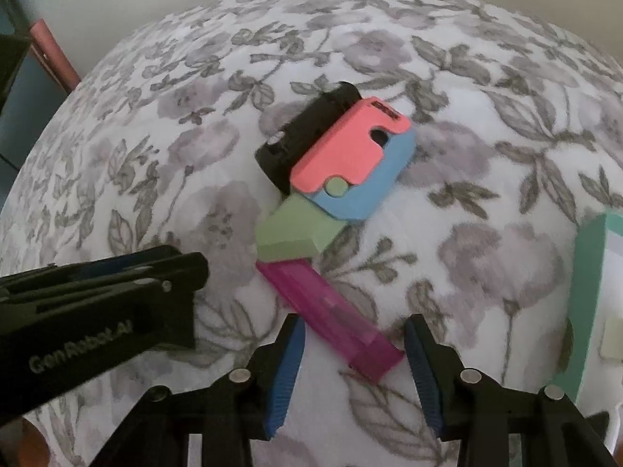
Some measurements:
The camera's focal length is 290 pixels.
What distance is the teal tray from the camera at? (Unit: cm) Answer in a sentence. Its depth is about 10.0 centimeters.
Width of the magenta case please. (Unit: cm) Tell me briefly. roughly 2.0 centimeters
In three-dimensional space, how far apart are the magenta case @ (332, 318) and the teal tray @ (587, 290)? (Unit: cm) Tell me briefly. Somewhere around 12.0 centimeters.
